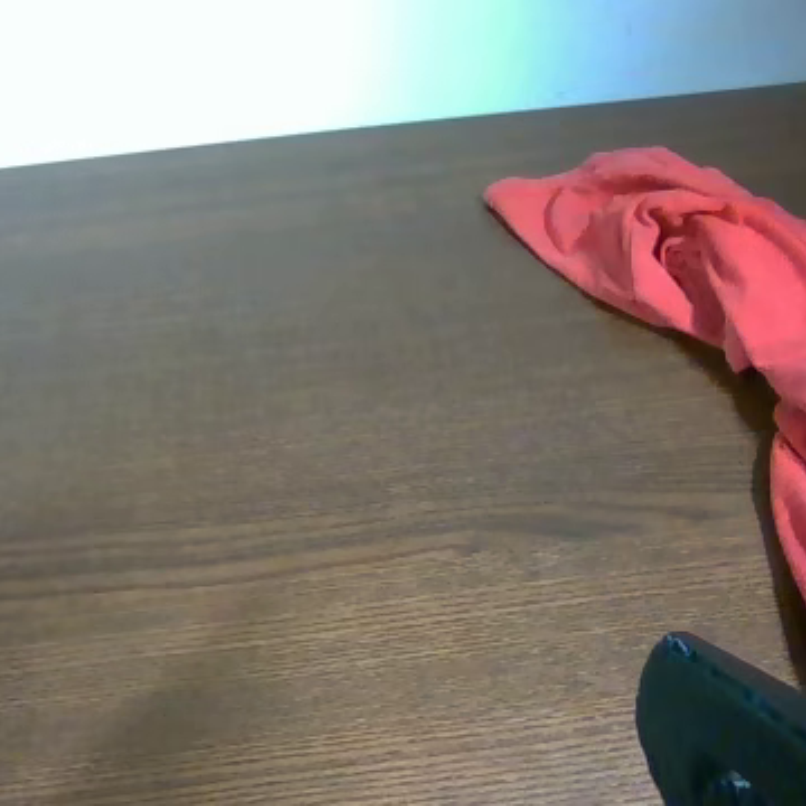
(1) How should I move, left or right, to get my gripper in line with the red garment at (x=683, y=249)?
Solution: Right.
